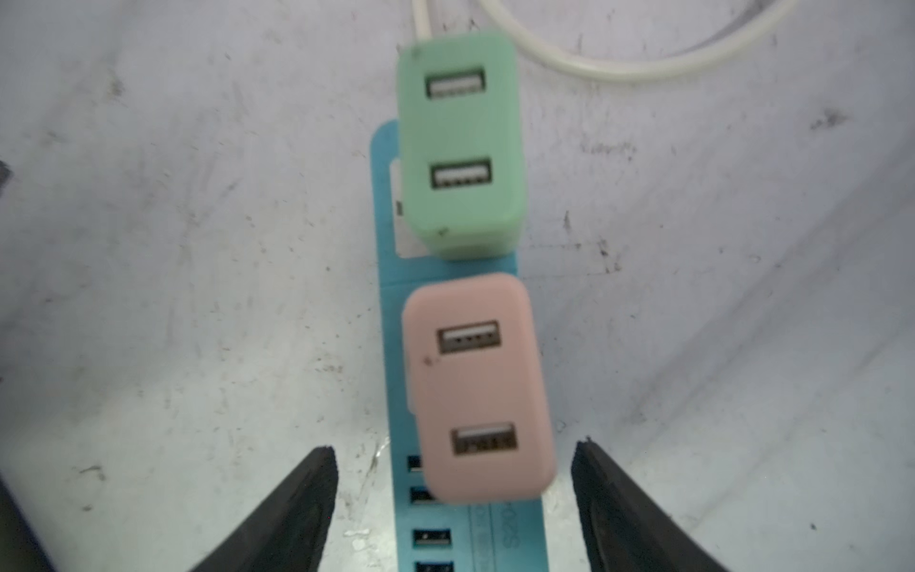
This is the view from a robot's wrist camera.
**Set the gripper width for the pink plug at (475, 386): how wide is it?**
2.7 cm

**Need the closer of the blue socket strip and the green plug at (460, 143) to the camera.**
the green plug

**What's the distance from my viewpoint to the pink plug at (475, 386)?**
6.2 cm

